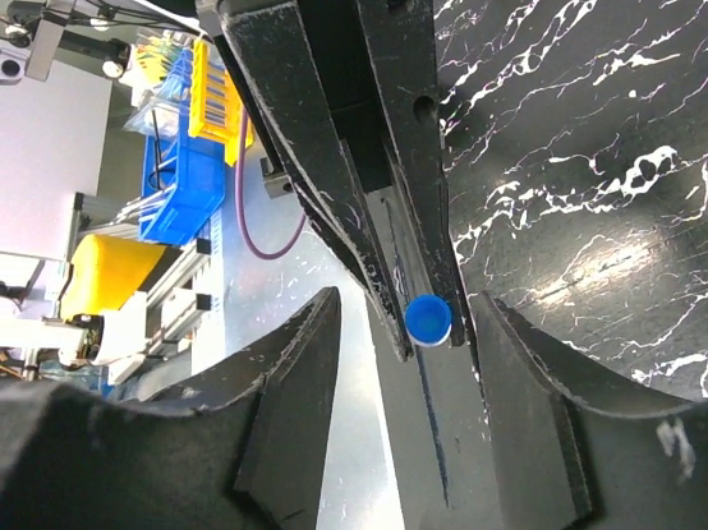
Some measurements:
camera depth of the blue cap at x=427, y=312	13.8 centimeters
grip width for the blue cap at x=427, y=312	1.3 centimeters
